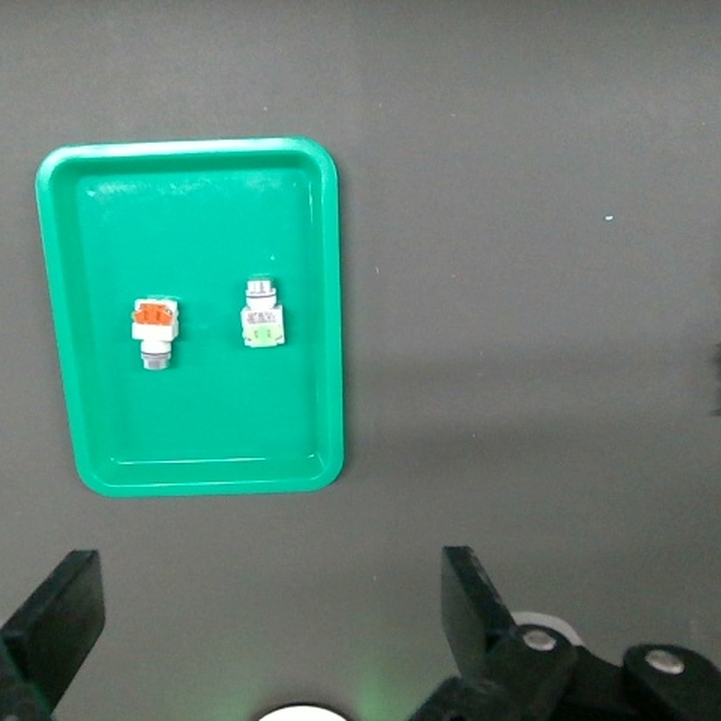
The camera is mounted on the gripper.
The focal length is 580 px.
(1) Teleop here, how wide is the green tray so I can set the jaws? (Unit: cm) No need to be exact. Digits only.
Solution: 26
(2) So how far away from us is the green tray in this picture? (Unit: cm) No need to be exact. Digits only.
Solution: 54
